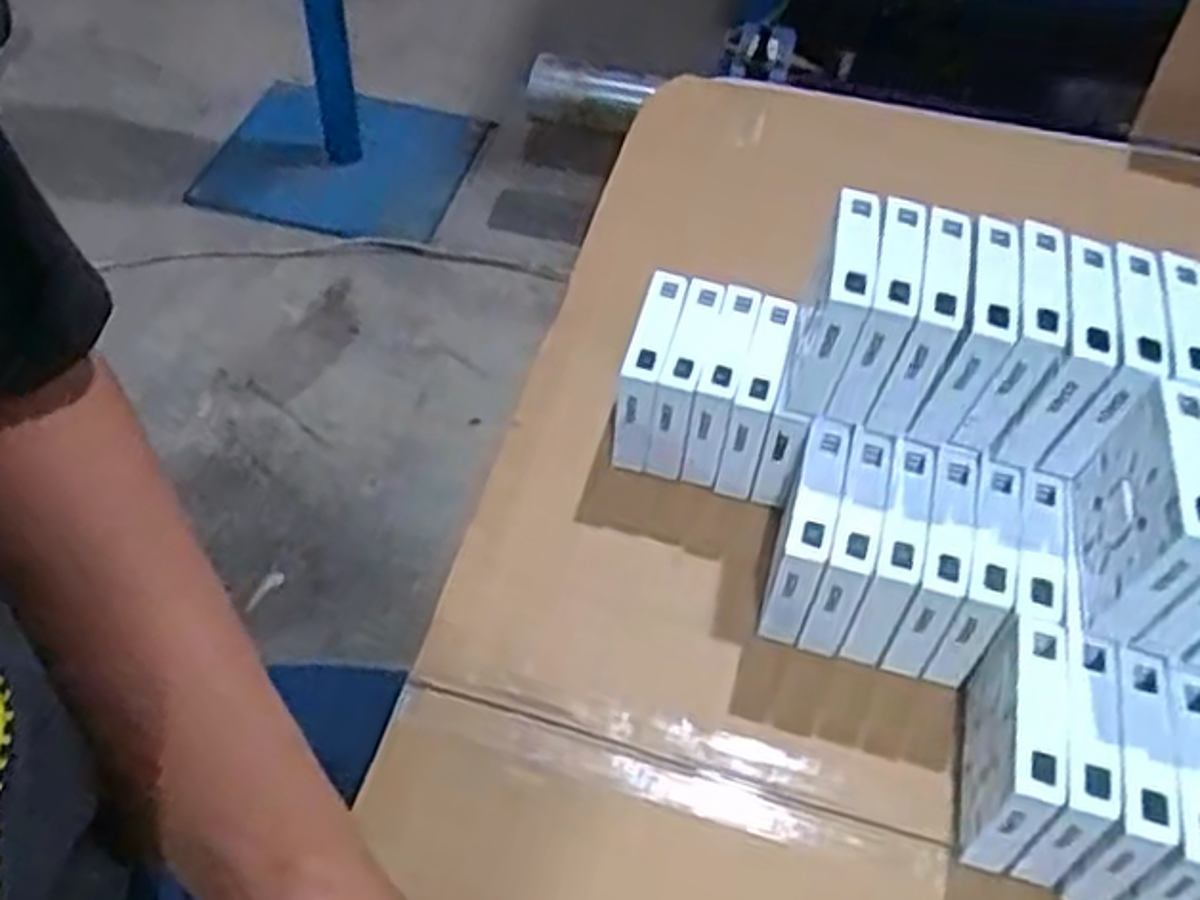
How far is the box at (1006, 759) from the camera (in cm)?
52.3
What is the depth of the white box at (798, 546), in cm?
59.9
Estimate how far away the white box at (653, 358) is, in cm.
68.0
